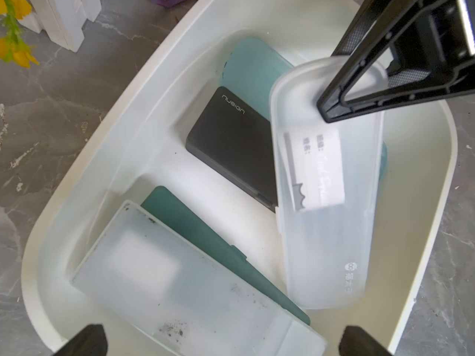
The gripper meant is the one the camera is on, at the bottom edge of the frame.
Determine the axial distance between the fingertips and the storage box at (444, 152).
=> About 7.2 inches.
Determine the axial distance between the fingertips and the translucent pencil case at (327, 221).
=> About 4.5 inches.
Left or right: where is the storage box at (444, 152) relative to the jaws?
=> Right.
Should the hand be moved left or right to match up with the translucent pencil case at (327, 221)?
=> Right.
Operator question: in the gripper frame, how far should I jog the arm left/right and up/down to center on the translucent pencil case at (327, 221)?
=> Right 3.5 inches, down 0.8 inches.
